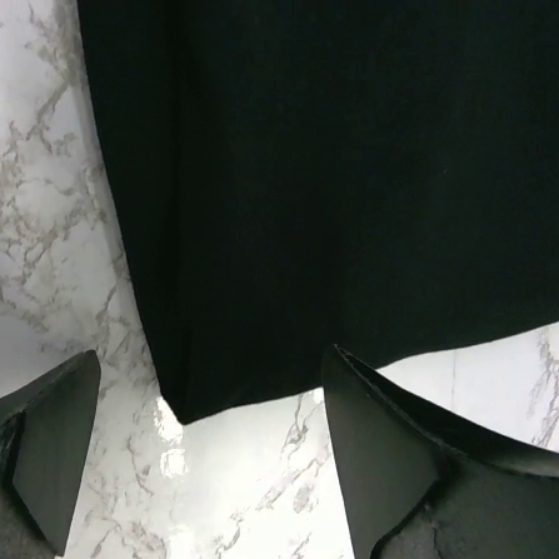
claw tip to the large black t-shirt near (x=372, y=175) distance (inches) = 3
